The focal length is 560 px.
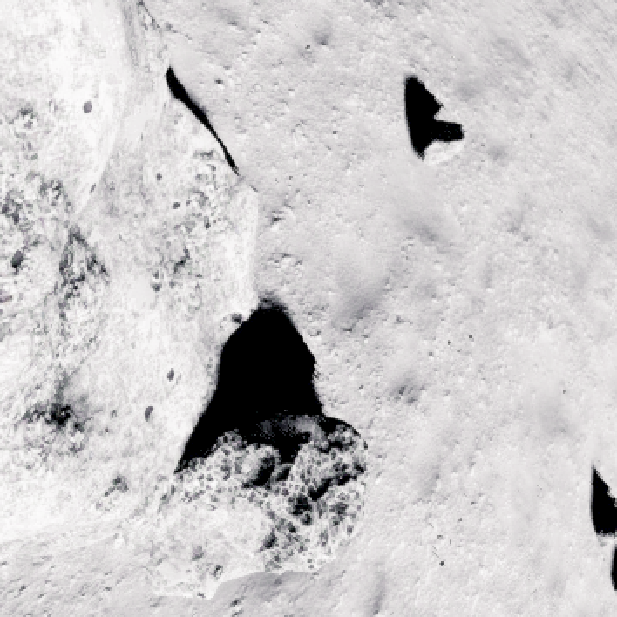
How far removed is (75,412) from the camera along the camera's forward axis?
3.32 metres

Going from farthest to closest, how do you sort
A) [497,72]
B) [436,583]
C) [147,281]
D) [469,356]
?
1. [497,72]
2. [469,356]
3. [436,583]
4. [147,281]

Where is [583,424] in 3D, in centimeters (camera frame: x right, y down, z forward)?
(436, 176, 1008)

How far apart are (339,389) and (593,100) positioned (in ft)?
32.0

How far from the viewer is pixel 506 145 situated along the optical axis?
9138 millimetres

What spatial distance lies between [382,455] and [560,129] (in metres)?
7.51

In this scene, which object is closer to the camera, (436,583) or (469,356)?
(436,583)

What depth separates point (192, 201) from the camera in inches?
167

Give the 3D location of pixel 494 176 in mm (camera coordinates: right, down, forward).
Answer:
(2805, -2082, 8783)

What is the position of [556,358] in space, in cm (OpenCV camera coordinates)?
(384, 68, 959)

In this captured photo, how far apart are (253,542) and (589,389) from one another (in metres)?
7.70

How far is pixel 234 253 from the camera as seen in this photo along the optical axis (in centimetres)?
471

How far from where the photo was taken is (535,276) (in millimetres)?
9363

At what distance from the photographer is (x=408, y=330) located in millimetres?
6989

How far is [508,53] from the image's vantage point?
9472 mm

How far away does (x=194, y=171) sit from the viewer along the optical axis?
13.9 feet

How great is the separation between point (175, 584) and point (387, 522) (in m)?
2.68

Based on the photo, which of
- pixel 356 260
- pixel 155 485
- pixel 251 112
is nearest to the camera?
pixel 155 485

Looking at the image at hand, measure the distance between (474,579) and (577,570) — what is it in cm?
284

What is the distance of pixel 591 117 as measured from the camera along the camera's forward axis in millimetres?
11830

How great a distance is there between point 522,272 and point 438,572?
176 inches

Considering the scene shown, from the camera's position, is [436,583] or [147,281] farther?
[436,583]
